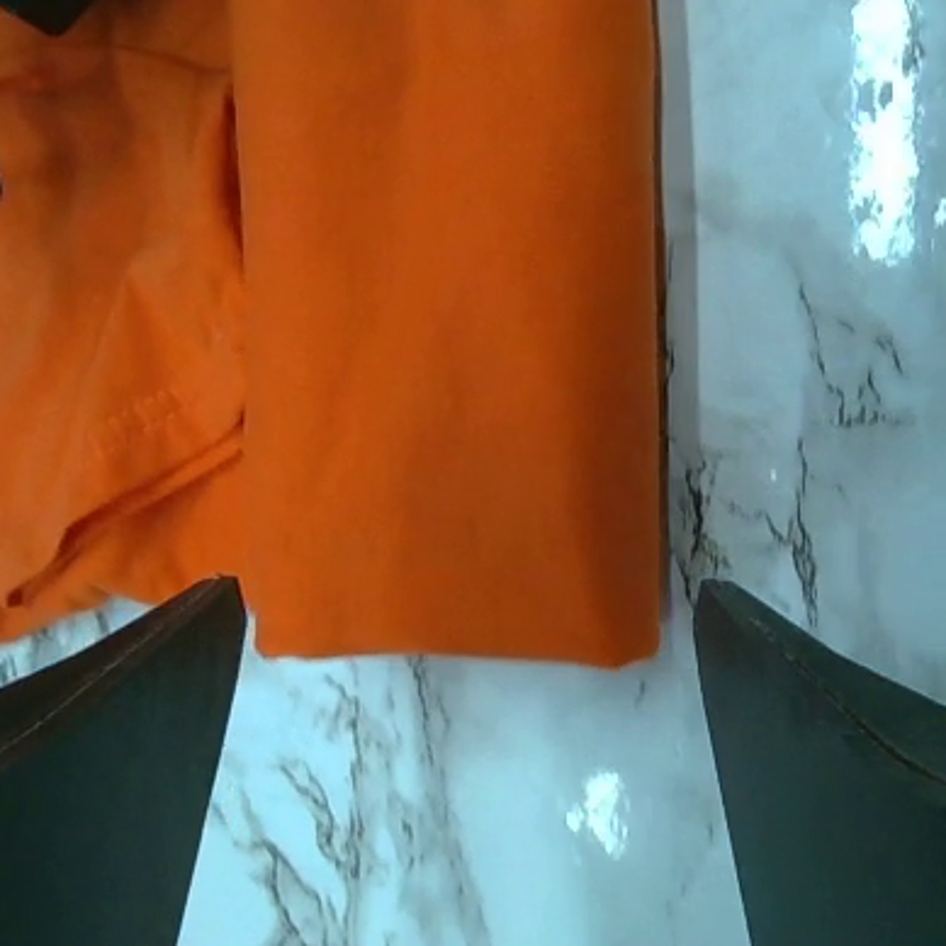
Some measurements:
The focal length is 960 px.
Is the t-shirt seen at (431,254) beyond where the jaws end up after a 3 cm advance along their pointing direction? Answer: yes
